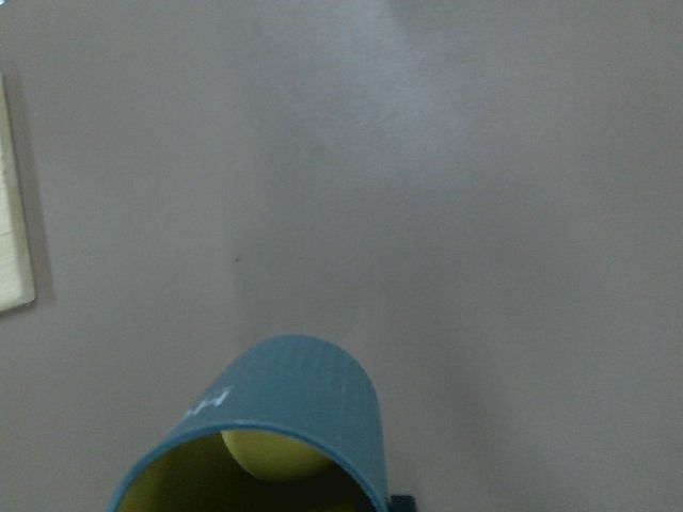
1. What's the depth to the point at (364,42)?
40.4 centimetres.
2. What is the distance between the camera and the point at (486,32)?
38.3 centimetres.
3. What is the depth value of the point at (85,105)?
45.5 centimetres.
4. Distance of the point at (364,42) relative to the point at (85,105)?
26.3 centimetres.
